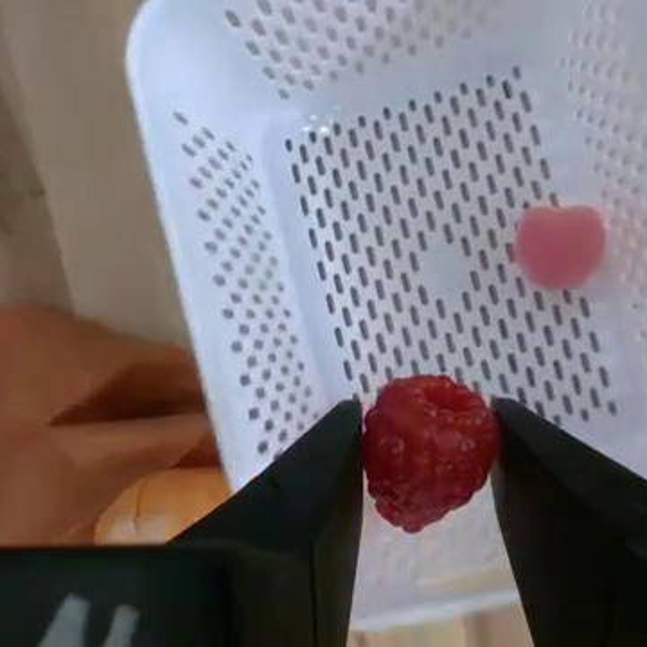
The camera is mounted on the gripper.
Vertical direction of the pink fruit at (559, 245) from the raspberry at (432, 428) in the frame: up
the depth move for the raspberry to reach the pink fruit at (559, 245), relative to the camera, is farther
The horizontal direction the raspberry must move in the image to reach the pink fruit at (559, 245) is right.
